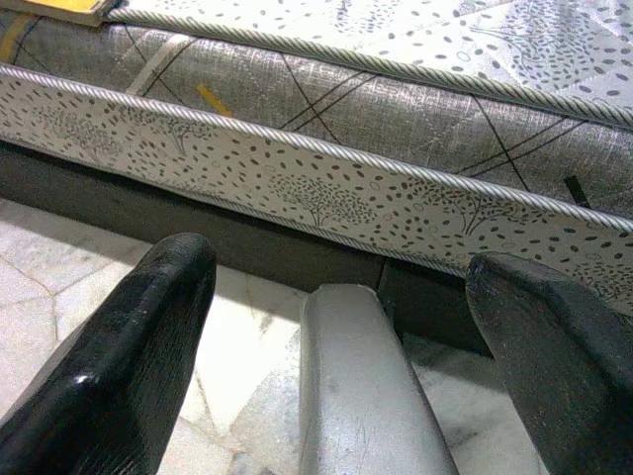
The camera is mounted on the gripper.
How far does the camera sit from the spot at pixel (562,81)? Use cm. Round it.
approx. 26 cm
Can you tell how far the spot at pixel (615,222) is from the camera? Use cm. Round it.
approx. 29 cm
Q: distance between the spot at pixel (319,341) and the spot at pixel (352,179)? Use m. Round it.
approx. 0.18 m
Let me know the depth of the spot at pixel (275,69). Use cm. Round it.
approx. 30 cm
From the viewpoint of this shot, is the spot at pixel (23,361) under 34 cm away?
no
